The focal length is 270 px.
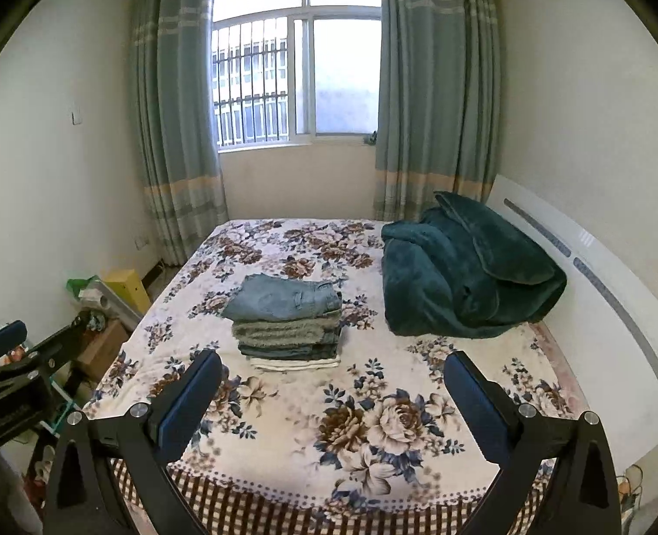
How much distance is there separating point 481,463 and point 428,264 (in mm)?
778

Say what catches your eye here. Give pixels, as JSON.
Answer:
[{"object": "white headboard", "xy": [594, 284]}]

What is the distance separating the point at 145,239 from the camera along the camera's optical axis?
2018 millimetres

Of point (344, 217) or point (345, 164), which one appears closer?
point (345, 164)

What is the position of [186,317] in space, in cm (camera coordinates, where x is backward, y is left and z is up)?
(-105.0, 63.8, -21.8)

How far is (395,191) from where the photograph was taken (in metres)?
1.80

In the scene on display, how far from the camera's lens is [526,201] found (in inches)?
48.57

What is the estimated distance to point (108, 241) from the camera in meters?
1.55

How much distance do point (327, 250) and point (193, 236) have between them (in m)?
1.39

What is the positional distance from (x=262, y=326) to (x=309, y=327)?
13.9 centimetres

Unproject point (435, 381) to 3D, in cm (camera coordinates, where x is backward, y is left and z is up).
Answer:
(-78.6, -35.9, -38.3)

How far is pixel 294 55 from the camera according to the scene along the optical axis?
151.3 cm

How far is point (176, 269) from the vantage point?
2298 mm

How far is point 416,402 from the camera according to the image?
72.4cm

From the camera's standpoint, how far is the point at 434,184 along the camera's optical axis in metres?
1.77

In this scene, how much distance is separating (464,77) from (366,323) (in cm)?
169.3

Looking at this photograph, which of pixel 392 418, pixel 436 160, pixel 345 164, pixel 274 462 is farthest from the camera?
pixel 345 164

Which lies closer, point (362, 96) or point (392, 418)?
point (392, 418)
